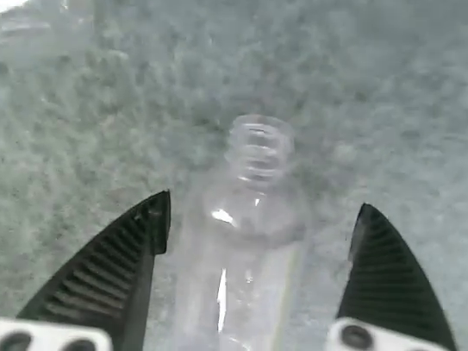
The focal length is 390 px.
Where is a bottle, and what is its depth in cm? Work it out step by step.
Position in the image: (241, 242)
Edge pixels: (180, 232), (308, 233)
Size in the image = sqrt((308 - 180)^2 + (233 - 232)^2) = 128 px
Actual size: about 5.2 cm
Depth = focal length * actual size / size in the image = 390 * 5.2 / 128 = 15.8 cm
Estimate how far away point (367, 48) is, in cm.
13.2
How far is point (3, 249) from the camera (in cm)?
15.3
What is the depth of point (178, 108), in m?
0.137
